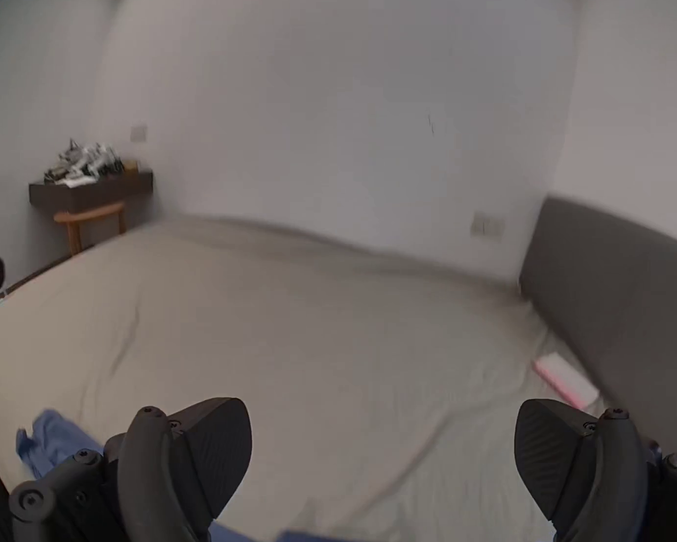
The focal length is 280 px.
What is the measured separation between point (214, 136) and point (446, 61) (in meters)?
1.242

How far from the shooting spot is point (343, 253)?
50.19 inches

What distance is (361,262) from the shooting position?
121.7 centimetres

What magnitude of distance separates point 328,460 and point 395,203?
114.7 cm

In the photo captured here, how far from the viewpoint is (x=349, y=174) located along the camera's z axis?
1.292 m

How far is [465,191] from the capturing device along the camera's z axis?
120.3cm

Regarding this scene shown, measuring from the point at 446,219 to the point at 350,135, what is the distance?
61.9 cm

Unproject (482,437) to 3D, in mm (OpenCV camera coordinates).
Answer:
(279, 341, 442)

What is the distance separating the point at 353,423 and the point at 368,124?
3.969 feet

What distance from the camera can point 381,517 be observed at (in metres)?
0.306

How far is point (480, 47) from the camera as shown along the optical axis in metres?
0.915

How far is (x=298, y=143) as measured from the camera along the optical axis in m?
1.282

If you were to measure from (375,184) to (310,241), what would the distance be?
0.420 m

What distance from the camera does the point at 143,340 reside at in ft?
1.893

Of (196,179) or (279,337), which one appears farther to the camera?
(196,179)

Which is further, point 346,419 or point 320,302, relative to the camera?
point 320,302

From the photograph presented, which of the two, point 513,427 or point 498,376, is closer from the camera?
point 513,427

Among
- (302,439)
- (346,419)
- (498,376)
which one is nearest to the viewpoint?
(302,439)

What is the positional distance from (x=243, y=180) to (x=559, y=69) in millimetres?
1760

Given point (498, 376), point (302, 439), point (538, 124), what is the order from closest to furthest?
point (302, 439) → point (498, 376) → point (538, 124)

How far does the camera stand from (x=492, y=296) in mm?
1077

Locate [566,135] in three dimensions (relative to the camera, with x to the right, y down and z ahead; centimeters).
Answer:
(108.8, -69.0, 94.3)

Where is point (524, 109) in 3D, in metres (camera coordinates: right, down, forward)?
(0.855, -0.795, 0.978)
